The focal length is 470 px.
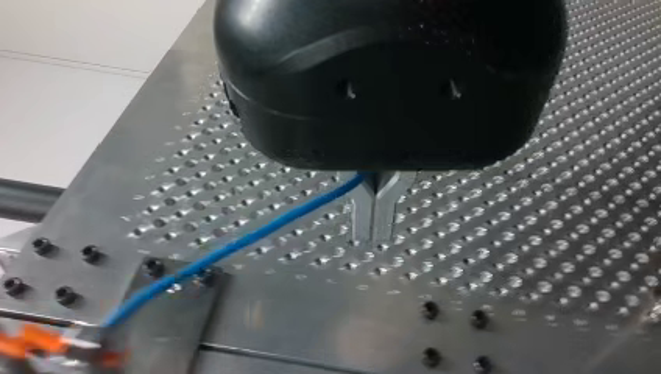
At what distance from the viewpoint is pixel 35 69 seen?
1591 mm

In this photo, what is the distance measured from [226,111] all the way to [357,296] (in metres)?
0.210

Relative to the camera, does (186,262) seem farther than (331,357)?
Yes

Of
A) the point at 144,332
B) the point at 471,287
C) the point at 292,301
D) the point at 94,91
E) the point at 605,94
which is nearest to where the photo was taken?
the point at 144,332

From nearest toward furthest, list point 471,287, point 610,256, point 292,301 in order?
1. point 292,301
2. point 471,287
3. point 610,256

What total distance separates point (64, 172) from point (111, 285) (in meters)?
1.193

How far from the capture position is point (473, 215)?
357 millimetres

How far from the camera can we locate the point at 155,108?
1.326 feet

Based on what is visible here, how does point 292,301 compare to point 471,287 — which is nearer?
point 292,301

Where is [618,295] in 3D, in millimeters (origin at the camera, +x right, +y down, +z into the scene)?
(191, 66, 320)

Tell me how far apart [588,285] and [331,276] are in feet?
0.576

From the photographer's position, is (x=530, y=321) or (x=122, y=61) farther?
(x=122, y=61)

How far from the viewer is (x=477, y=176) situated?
0.389 meters

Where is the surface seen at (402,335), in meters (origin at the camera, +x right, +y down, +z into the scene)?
(0.041, 0.082, 0.281)

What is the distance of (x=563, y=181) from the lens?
15.59 inches

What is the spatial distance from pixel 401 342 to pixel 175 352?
12.7cm

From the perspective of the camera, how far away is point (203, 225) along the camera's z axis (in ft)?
1.055

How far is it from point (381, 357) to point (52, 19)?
167.1cm

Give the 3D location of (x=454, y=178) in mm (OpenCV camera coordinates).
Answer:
(97, -16, 384)

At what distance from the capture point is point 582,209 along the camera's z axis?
37.5 centimetres

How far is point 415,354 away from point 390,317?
26 millimetres

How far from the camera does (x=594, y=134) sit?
1.472ft

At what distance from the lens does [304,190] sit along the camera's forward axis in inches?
14.02
